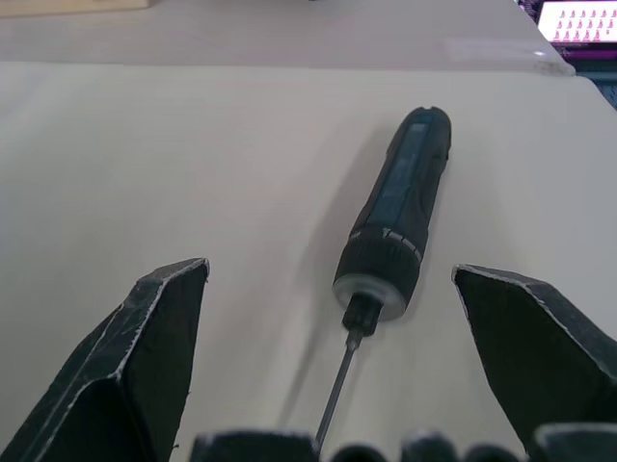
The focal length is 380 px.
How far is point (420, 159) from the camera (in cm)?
22.2
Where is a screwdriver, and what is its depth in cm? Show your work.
Location: (395, 221)
Edges: (338, 262), (413, 290)
Size in pixels = √((413 − 338)² + (290 − 262)²) = 80 px
True size ≈ 3.6 cm
Distance from the camera = focal length × true size / size in pixels = 380 × 3.6 / 80 = 17.1 cm
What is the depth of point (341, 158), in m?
0.277
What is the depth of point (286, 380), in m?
0.170
